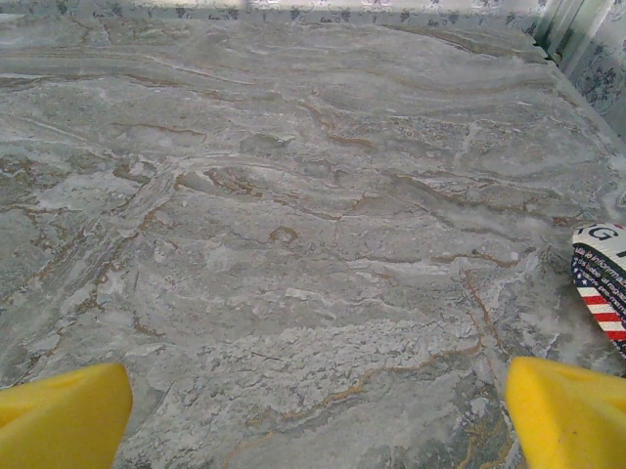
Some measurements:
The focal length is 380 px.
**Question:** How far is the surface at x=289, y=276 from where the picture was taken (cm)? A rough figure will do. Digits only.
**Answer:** 19

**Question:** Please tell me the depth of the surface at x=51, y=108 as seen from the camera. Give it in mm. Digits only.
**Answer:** 268

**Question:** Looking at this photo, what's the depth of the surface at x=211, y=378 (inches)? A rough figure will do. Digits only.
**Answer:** 6

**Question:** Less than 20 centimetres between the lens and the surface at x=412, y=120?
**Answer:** No.

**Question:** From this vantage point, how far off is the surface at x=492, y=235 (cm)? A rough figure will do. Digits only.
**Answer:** 21

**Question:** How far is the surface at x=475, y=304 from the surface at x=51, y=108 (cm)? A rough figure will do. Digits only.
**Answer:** 30

